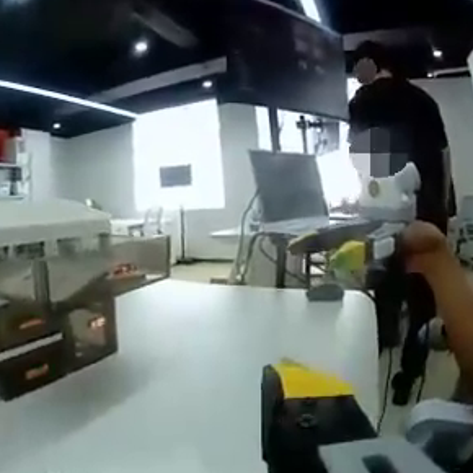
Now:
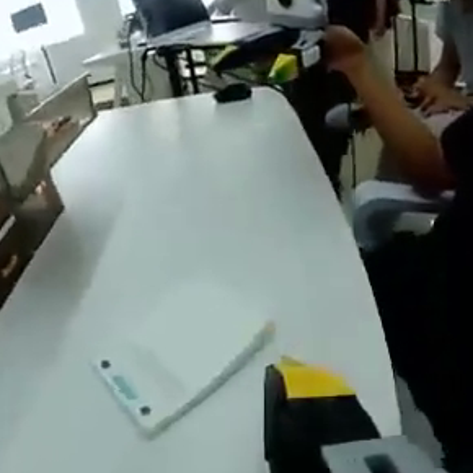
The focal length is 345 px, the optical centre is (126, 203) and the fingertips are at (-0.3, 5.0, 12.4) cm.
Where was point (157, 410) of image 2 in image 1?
out of view
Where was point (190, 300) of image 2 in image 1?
[170, 466]
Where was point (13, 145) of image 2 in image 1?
[70, 269]
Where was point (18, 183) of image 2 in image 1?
[58, 300]
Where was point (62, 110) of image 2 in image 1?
[133, 258]
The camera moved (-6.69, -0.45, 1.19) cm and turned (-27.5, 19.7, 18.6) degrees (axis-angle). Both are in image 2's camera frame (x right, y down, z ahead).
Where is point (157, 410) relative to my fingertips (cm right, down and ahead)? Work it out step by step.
Match in image 1: out of view, so can't triangulate
Depth: about 22.9 cm
Right of the camera: about 2.3 cm
Down from the camera: about 15.8 cm
Offset = (right, down, depth) - fingertips = (2.3, 15.8, 22.9) - (-0.3, 5.0, 12.4) = (2.6, 10.8, 10.5) cm
Is that point where the fingertips would close? no
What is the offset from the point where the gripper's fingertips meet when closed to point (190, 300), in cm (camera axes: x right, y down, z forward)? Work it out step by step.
Match in image 1: (170, 466)
Lens distortion: too large to triangulate
Depth: about 32.0 cm
Right of the camera: about 6.1 cm
Down from the camera: about 9.4 cm
Offset = (right, down, depth) - fingertips = (6.1, 9.4, 32.0) - (-0.3, 5.0, 12.4) = (6.4, 4.4, 19.6) cm
Is that point where the fingertips would close? no
